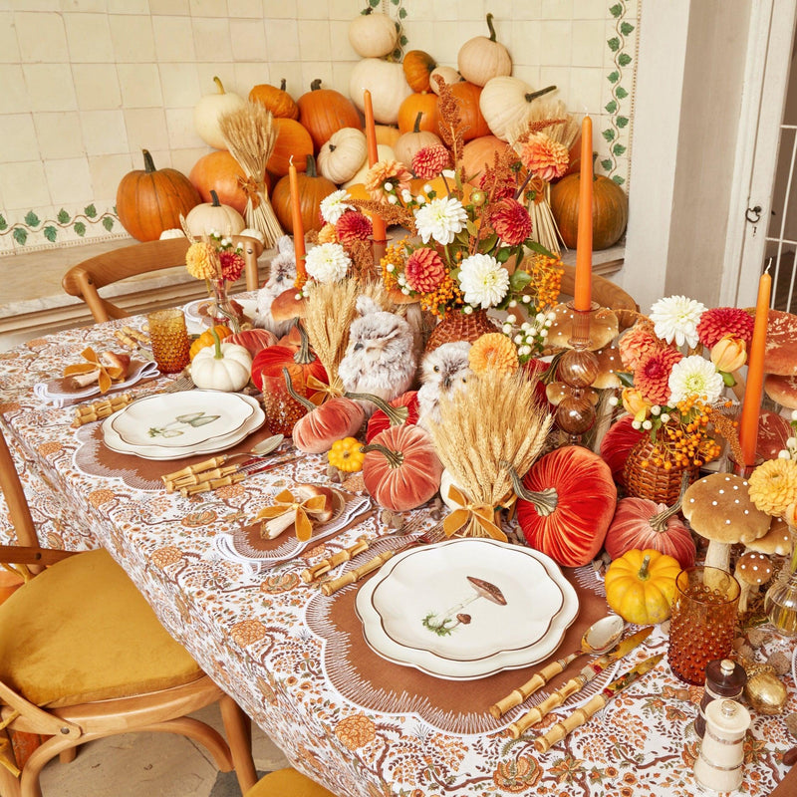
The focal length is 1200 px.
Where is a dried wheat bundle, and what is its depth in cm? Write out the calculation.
Pixel: (253, 161)
Edges: (244, 106), (267, 247)
Size in pixels = √((267 − 244)² + (247 − 106)²) = 143 px
Real size ≈ 42.2 cm
Distance from the camera = focal length × real size / size in pixels = 1200 × 42.2 / 143 = 354.1 cm
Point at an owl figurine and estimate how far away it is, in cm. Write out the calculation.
Pixel: (378, 354)
Edges: (370, 297), (372, 411)
Size in pixels = √((372 − 370)² + (411 − 297)²) = 114 px
Real size ≈ 18.1 cm
Distance from the camera = focal length × real size / size in pixels = 1200 × 18.1 / 114 = 190.5 cm
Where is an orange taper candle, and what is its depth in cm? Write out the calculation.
Pixel: (755, 374)
Edges: (745, 463), (767, 266)
Size in pixels = √((767 − 745)² + (463 − 266)²) = 198 px
Real size ≈ 23.7 cm
Distance from the camera = focal length × real size / size in pixels = 1200 × 23.7 / 198 = 143.6 cm
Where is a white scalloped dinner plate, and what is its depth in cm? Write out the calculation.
Pixel: (477, 605)
Edges: (358, 613), (577, 603)
Size in pixels = √((577 − 358)² + (613 − 603)²) = 219 px
Real size ≈ 27.8 cm
Distance from the camera = focal length × real size / size in pixels = 1200 × 27.8 / 219 = 152.3 cm
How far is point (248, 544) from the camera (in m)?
1.68
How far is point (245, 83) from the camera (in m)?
3.81
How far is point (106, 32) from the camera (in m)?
3.48
